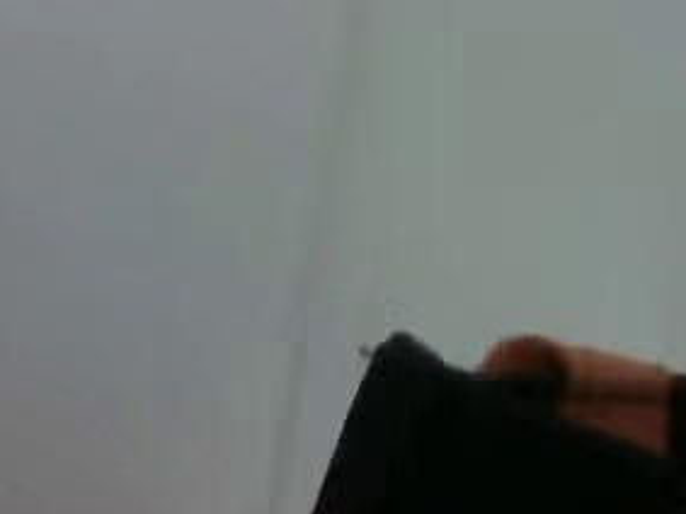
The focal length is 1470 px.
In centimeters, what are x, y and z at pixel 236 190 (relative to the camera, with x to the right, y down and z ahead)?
(-4.0, -2.5, 54.7)

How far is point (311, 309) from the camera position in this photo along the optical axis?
1.972 feet

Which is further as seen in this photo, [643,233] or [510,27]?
[643,233]

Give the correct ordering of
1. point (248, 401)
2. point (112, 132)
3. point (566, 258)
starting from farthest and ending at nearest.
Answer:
point (566, 258) > point (248, 401) > point (112, 132)

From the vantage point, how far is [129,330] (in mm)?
521

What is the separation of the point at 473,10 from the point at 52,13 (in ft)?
0.790

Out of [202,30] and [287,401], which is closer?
[202,30]

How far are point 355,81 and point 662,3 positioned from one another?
0.873 ft

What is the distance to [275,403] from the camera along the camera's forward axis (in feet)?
1.962

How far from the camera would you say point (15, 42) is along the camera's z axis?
0.450 m

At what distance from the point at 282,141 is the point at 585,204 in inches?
10.09

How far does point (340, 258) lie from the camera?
0.608 meters

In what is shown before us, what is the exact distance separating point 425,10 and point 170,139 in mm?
153

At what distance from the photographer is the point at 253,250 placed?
563mm

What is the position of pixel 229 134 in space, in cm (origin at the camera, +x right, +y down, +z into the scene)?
(-4.2, -4.5, 53.6)

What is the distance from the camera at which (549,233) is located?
29.33 inches

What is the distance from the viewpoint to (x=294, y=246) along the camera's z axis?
583 millimetres

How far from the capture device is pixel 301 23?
55.4 centimetres

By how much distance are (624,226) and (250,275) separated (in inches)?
12.11

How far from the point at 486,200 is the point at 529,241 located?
5.3 centimetres

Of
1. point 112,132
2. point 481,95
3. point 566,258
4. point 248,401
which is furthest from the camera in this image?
point 566,258

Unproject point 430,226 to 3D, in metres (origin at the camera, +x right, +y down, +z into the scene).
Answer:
(0.039, -0.013, 0.656)

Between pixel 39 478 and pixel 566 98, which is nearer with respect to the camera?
pixel 39 478
